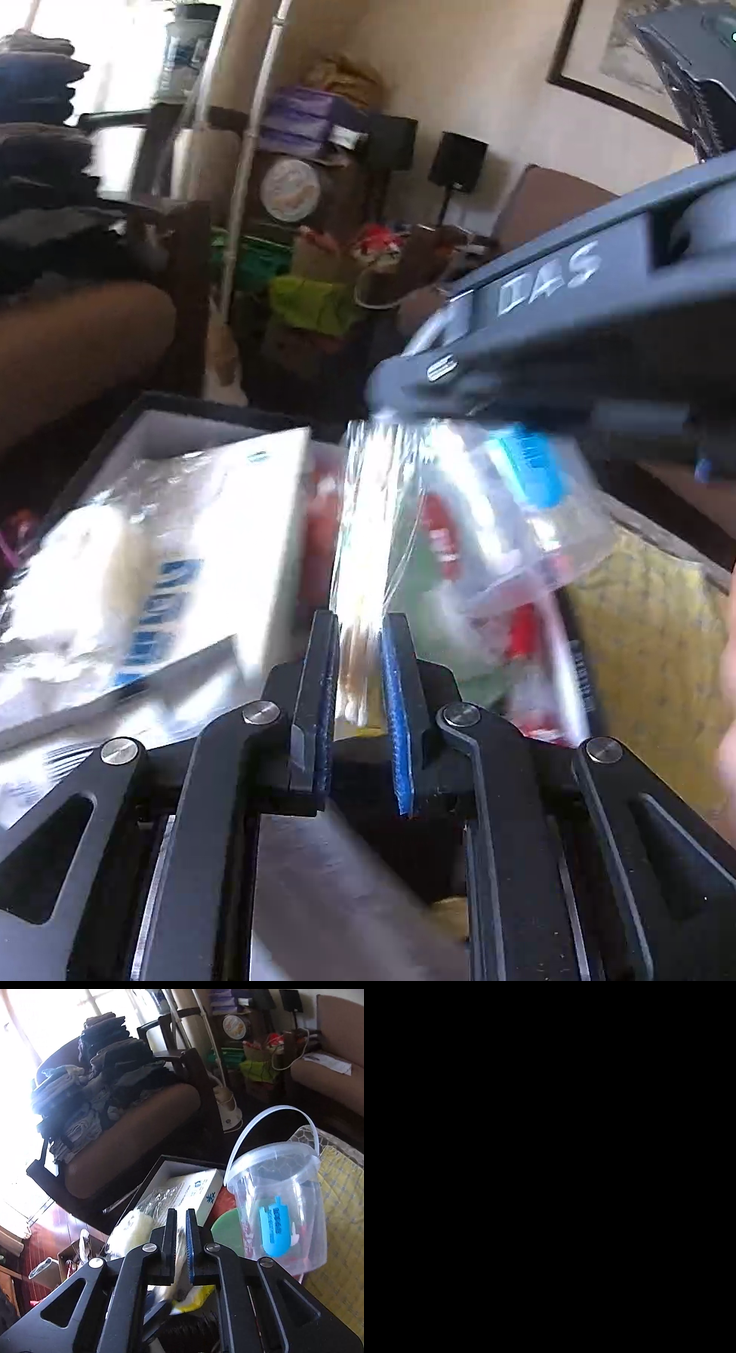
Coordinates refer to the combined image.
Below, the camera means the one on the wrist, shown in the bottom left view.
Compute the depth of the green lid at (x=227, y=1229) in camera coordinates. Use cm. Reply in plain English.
Maybe 18.6 centimetres.
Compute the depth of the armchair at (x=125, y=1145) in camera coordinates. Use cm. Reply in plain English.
Maybe 63.2 centimetres.
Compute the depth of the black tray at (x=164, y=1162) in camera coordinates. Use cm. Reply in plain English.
Maybe 31.5 centimetres.
